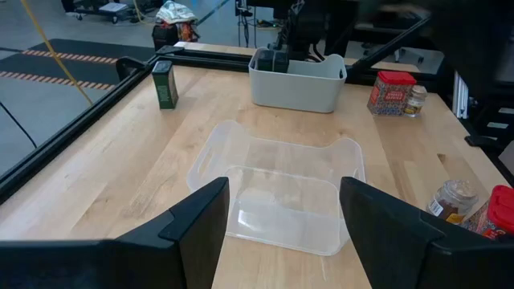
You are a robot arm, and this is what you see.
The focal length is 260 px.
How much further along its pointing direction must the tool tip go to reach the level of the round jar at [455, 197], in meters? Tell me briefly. 0.181 meters.
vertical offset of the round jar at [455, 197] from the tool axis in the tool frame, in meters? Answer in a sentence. The gripper should go 0.112 meters down.
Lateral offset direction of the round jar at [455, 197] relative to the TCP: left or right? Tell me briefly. My answer: right.
